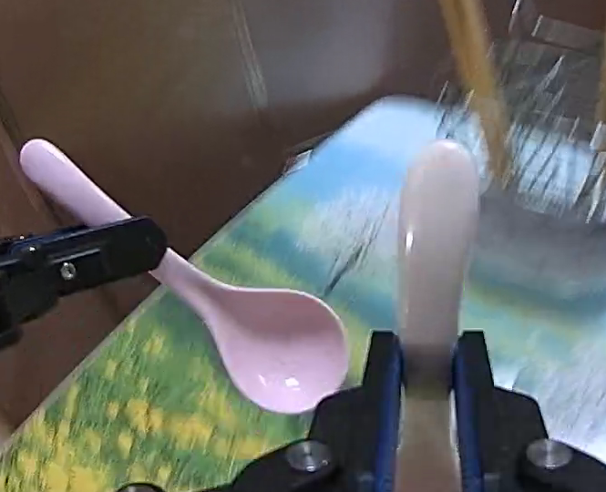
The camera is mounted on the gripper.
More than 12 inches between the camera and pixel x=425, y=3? yes
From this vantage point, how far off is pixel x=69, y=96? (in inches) 19.4 inches
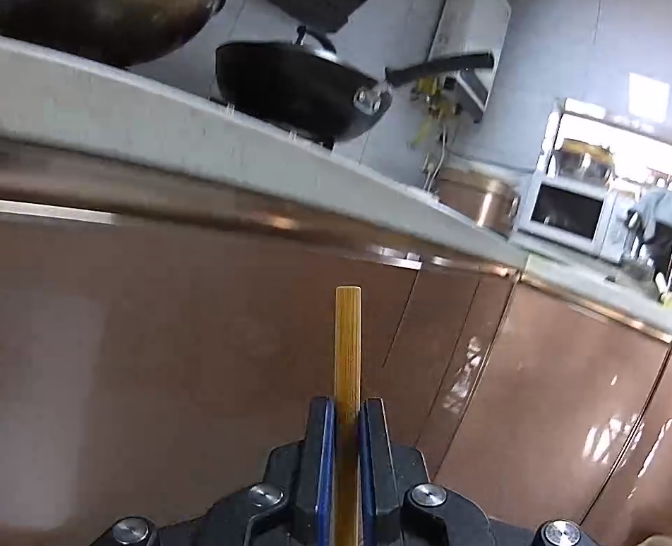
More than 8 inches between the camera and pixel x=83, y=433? yes
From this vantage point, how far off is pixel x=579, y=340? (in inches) 36.2 inches
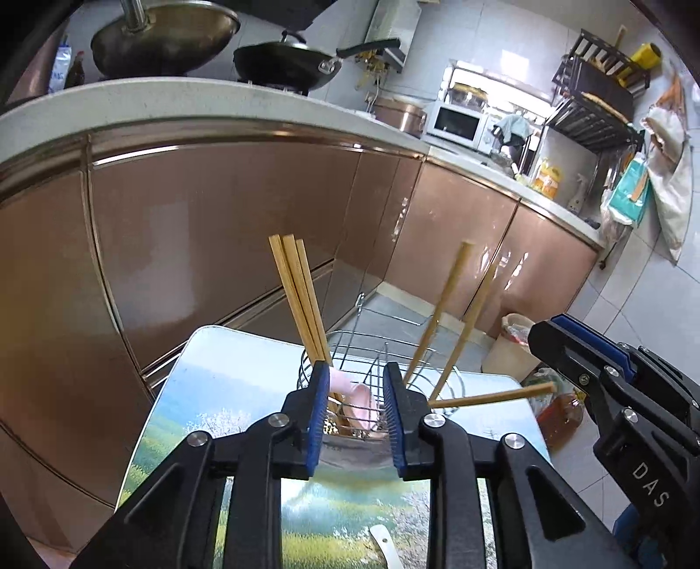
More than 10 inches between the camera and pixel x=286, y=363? yes
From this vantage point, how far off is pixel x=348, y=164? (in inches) 21.6 inches
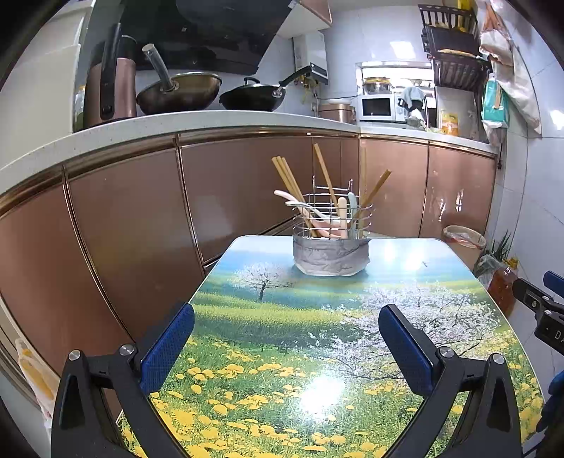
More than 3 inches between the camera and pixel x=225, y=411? yes
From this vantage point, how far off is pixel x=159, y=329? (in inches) 3.1 inches
